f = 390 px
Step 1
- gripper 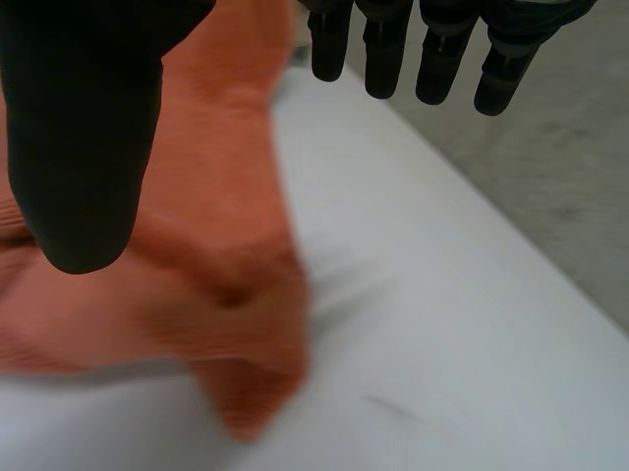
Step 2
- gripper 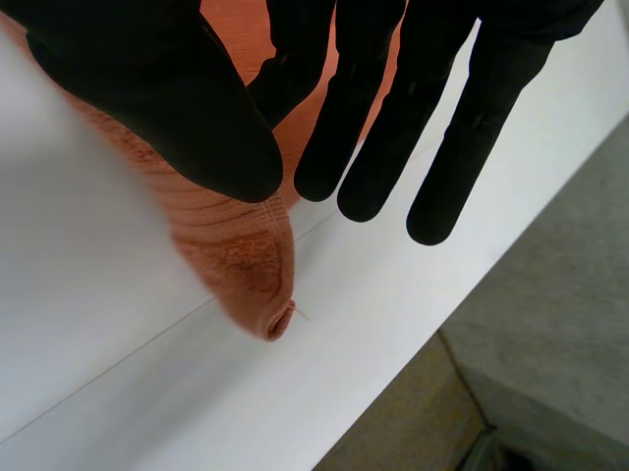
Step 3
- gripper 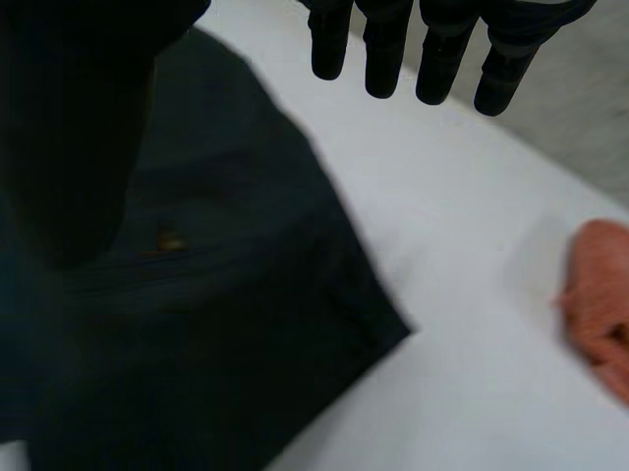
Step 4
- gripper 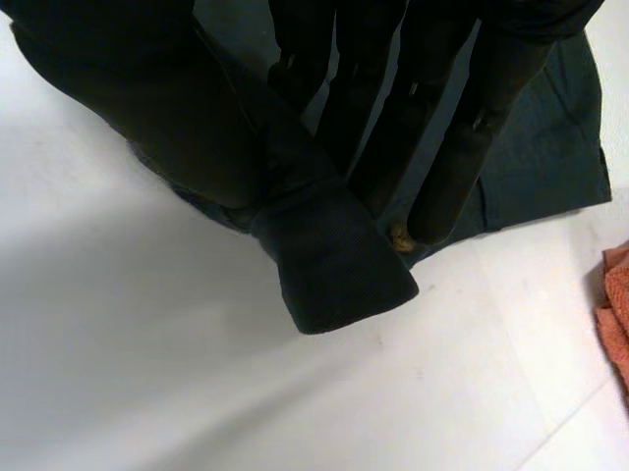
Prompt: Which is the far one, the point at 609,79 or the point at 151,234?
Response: The point at 609,79

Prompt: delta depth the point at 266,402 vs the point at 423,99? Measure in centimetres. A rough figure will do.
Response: ~7 cm

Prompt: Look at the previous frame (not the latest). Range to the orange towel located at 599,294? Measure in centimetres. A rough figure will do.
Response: ~32 cm

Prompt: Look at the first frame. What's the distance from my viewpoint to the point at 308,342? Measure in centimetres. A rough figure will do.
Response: ~27 cm

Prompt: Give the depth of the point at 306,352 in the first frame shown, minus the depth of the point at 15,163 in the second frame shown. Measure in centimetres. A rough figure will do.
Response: 8 cm

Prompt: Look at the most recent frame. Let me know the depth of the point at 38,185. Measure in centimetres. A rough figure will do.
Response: ~18 cm

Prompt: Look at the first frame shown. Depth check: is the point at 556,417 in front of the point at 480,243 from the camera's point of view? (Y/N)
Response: Y

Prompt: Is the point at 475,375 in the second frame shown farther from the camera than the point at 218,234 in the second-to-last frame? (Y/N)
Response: Y

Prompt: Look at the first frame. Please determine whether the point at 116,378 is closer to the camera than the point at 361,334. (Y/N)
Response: Y

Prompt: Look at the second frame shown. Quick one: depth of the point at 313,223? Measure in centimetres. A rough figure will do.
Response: ~25 cm

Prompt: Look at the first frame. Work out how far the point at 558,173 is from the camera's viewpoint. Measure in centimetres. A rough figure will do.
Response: ~60 cm

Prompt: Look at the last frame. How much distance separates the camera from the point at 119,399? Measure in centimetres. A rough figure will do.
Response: ~17 cm

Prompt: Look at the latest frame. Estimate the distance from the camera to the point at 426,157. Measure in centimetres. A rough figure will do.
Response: ~28 cm

